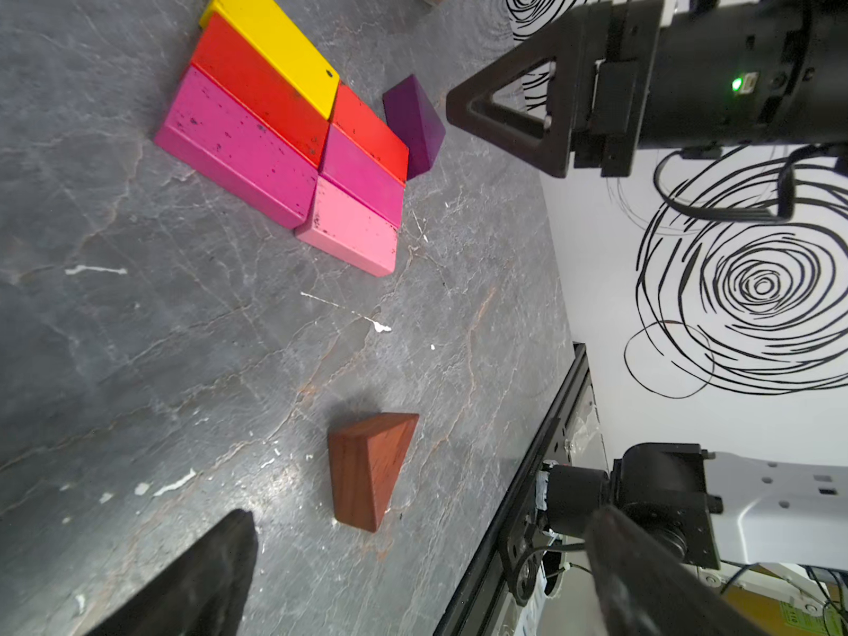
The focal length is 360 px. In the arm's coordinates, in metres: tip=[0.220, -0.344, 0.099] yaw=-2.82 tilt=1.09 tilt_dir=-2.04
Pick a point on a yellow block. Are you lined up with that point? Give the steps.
Yellow block: at (262, 23)
Spot straight below the gripper: (245, 480)
Offset right in the image ~ -0.019 m, after correcting for the viewing angle (in raw pixels, the point is right of the landing spot)
Offset up in the image ~ 0.187 m
Image right, in the arm's axes = (cos(yaw), sin(yaw)) = (cos(-2.82), sin(-2.82)) = (-0.949, -0.316)
Image up, in the arm's axes = (-sin(yaw), cos(yaw)) = (0.316, -0.949)
Move = offset right * image right + offset up * image up = -0.019 * (-0.949, -0.316) + 0.187 * (0.316, -0.949) = (0.077, -0.171) m
Goal = tip + move = (0.220, -0.344) + (0.077, -0.171) = (0.297, -0.515) m
Distance to move = sqrt(0.077**2 + (-0.171)**2) = 0.188 m
Lined up (within 0.02 m)? 0.188 >= 0.02, so no
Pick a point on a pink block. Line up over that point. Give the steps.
Pink block: at (212, 133)
Spot straight below the gripper: (245, 480)
Offset right in the image ~ -0.034 m
Offset up in the image ~ 0.124 m
Image right, in the arm's axes = (cos(yaw), sin(yaw)) = (cos(-2.82), sin(-2.82)) = (-0.949, -0.316)
Image up, in the arm's axes = (-sin(yaw), cos(yaw)) = (0.316, -0.949)
Move = offset right * image right + offset up * image up = -0.034 * (-0.949, -0.316) + 0.124 * (0.316, -0.949) = (0.071, -0.107) m
Goal = tip + move = (0.220, -0.344) + (0.071, -0.107) = (0.291, -0.451) m
Distance to move = sqrt(0.071**2 + (-0.107)**2) = 0.128 m
Lined up already (within 0.02 m)? 0.128 >= 0.02, so no
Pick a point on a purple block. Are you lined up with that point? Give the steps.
Purple block: at (414, 120)
Spot straight below the gripper: (245, 480)
Offset right in the image ~ 0.078 m
Offset up in the image ~ 0.197 m
Image right, in the arm's axes = (cos(yaw), sin(yaw)) = (cos(-2.82), sin(-2.82)) = (-0.949, -0.316)
Image up, in the arm's axes = (-sin(yaw), cos(yaw)) = (0.316, -0.949)
Move = offset right * image right + offset up * image up = 0.078 * (-0.949, -0.316) + 0.197 * (0.316, -0.949) = (-0.012, -0.212) m
Goal = tip + move = (0.220, -0.344) + (-0.012, -0.212) = (0.208, -0.556) m
Distance to move = sqrt((-0.012)**2 + (-0.212)**2) = 0.212 m
Lined up (within 0.02 m)? 0.212 >= 0.02, so no
